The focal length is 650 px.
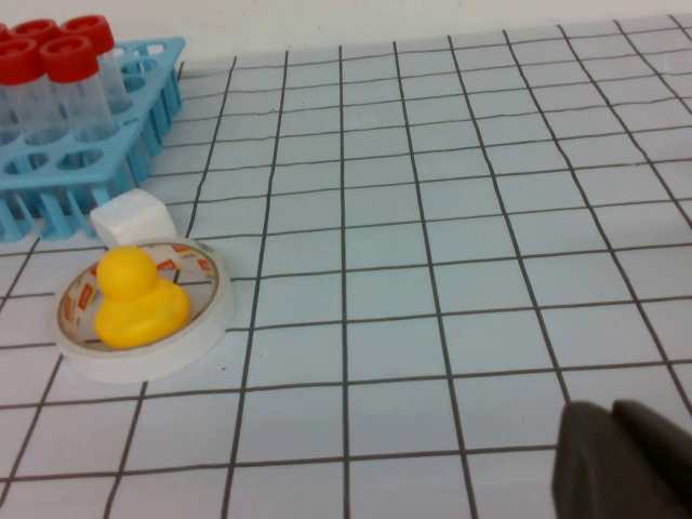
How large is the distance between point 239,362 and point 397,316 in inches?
3.13

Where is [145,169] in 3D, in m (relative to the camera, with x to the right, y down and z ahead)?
(-0.125, -0.065, 0.426)

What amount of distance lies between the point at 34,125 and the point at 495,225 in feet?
0.893

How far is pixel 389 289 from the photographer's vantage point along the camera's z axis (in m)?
0.335

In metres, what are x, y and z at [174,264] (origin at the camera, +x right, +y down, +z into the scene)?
(-0.088, -0.002, 0.352)

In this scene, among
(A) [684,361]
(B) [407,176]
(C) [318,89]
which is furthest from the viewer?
(C) [318,89]

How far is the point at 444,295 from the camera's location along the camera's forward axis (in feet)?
1.079

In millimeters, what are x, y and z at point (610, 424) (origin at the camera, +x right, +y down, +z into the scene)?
(42, 24, 101)

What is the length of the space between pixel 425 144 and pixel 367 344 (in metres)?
0.182

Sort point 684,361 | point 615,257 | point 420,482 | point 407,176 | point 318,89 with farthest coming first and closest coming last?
point 318,89
point 407,176
point 615,257
point 684,361
point 420,482

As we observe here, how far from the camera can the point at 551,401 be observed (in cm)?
27.7

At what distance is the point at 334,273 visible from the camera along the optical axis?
1.140ft

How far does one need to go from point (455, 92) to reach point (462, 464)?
1.025 feet

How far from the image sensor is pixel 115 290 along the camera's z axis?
0.306m

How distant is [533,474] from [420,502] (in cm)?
4.5

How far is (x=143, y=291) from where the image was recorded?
309mm

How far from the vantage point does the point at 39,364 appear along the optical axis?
313 mm

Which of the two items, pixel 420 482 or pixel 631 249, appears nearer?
pixel 420 482

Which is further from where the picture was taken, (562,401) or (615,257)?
(615,257)

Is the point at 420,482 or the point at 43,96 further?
the point at 43,96

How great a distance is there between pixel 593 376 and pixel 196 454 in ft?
0.565

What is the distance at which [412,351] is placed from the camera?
0.994ft

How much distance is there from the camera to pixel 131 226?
0.354m
